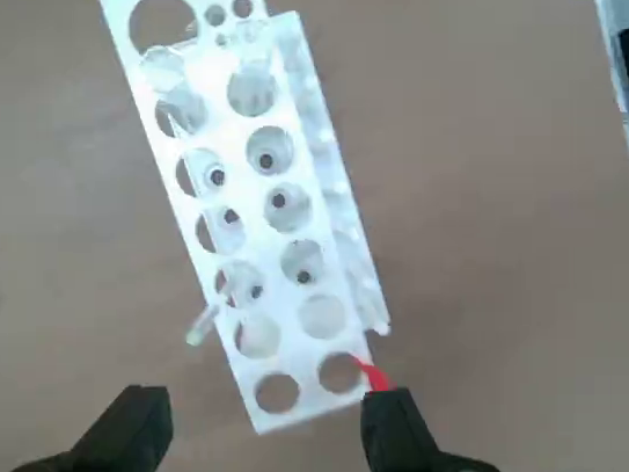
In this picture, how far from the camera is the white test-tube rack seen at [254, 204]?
8.4 in
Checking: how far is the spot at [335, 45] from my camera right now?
12.1 in
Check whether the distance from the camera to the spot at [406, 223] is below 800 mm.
yes
